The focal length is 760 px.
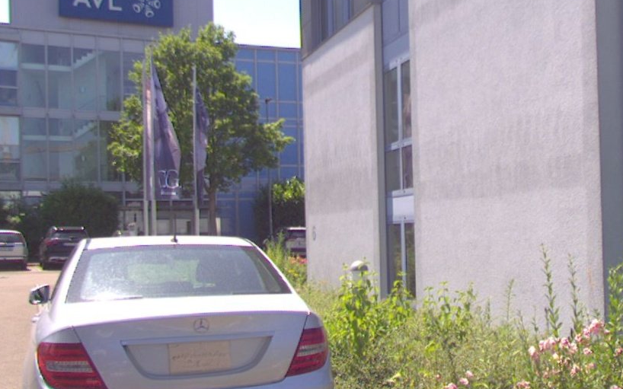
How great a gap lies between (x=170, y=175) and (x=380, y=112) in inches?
284

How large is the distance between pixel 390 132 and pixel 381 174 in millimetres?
918

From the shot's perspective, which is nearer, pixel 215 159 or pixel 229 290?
pixel 229 290

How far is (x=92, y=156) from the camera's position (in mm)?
42399

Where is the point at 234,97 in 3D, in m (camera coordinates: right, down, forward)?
(-3.41, -4.25, 35.32)

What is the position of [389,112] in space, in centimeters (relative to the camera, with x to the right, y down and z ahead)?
(175, -175, 1660)

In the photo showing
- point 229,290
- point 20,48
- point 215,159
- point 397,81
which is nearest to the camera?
point 229,290

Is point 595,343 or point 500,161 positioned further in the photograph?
point 500,161

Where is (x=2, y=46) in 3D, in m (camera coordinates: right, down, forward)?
(-15.00, -7.04, 39.58)

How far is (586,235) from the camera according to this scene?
9.39 metres

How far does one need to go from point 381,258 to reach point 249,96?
20838mm

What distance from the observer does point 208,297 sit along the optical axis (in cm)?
440

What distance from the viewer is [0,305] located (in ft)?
56.6

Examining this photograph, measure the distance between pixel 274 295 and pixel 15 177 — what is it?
37782 millimetres

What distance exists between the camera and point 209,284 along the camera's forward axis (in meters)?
4.54

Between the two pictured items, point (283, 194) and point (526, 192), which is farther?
point (283, 194)

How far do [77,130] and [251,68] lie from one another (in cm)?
993

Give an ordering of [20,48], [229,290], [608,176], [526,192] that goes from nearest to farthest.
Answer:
1. [229,290]
2. [608,176]
3. [526,192]
4. [20,48]

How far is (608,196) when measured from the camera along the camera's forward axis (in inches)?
357

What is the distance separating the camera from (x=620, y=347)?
898 cm

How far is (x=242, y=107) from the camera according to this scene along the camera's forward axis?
1321 inches

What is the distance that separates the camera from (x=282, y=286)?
15.5ft

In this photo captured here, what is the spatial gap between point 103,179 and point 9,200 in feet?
15.8
